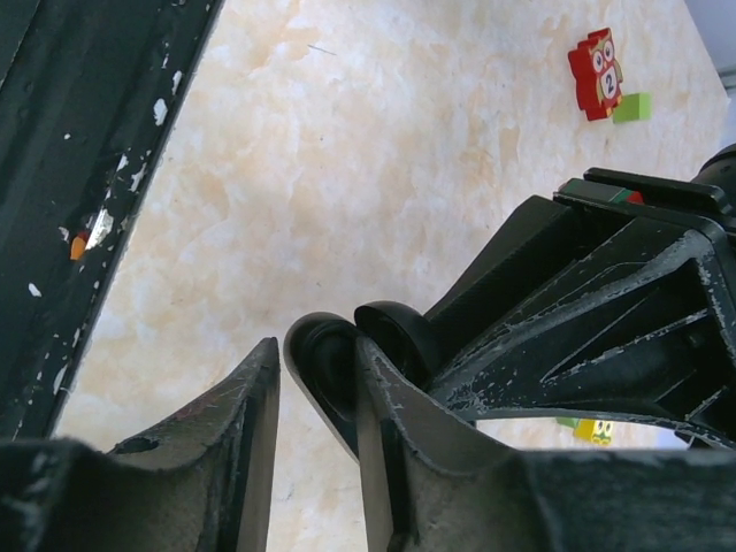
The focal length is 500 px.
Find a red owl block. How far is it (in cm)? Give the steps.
Location: (596, 68)
Edges: (588, 36), (606, 118)
Size in pixels = √((606 − 588)² + (118 − 36)²) = 84 px
Physical size ≈ 7.4 cm
Depth = focal length × physical size / size in pixels = 500 × 7.4 / 84 = 44.0 cm
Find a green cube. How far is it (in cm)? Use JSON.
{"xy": [633, 109], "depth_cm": 48.3}
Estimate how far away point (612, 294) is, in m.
0.13
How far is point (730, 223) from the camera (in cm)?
12.7
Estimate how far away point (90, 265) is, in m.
0.21
